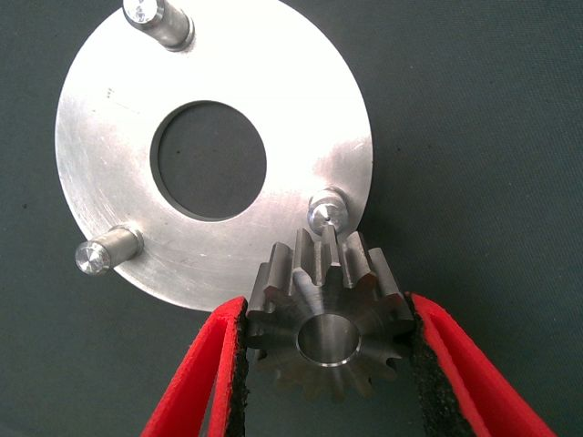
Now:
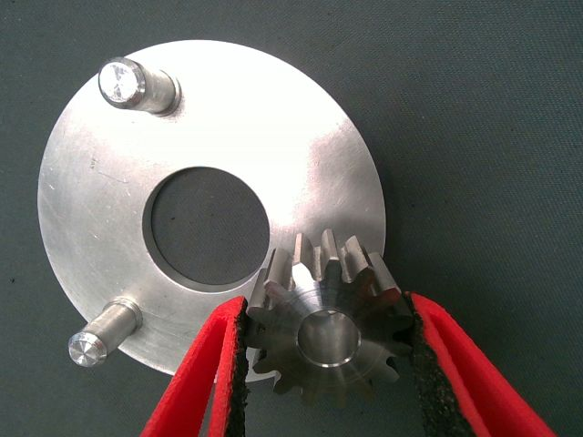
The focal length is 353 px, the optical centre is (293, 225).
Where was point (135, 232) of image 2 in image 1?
[143, 161]
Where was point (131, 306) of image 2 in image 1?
[134, 231]
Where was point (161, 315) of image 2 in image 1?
[161, 242]
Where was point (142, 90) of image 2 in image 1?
[160, 15]
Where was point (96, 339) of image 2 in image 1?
[101, 248]
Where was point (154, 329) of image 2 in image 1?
[153, 255]
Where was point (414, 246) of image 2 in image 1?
[399, 188]
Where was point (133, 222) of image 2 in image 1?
[142, 151]
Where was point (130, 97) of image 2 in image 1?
[150, 20]
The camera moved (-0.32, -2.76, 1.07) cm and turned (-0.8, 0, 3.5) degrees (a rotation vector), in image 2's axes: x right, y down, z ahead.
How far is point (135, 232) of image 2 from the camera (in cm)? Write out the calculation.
In image 1: (143, 161)
Lens distortion: small
Without the rotation = (143, 161) rotated by (0.8, 0, -3.5) degrees = (139, 165)
Disparity in y = 165 - 232 = -67 px
Pixels from centre = 165 - 225 = -60 px
Depth = (focal length · move down - pixels from centre · move ahead) / disparity = (353 · (-2.76) - (-60) · 1.07) / (-67) = (-974.28 - (-64.2)) / (-67) = -910.08 / (-67) = 13.6 cm
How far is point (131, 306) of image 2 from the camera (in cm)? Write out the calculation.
In image 1: (134, 231)
Lens distortion: small
Without the rotation = (134, 231) rotated by (0.8, 0, -3.5) degrees = (135, 236)
Disparity in y = 236 - 306 = -70 px
Pixels from centre = 236 - 225 = 11 px
Depth = (focal length · move down - pixels from centre · move ahead) / disparity = (353 · (-2.76) - 11 · 1.07) / (-70) = (-974.28 - 11.77) / (-70) = -986.05 / (-70) = 14.1 cm
